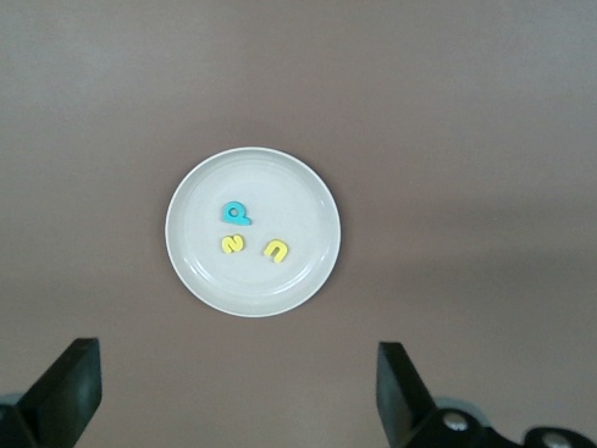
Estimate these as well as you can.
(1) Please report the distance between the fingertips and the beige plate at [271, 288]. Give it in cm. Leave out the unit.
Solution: 40.2
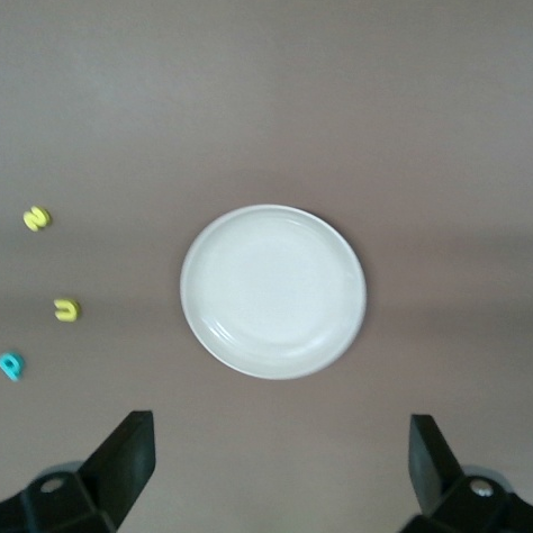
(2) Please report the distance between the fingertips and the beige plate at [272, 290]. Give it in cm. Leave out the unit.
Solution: 32.8
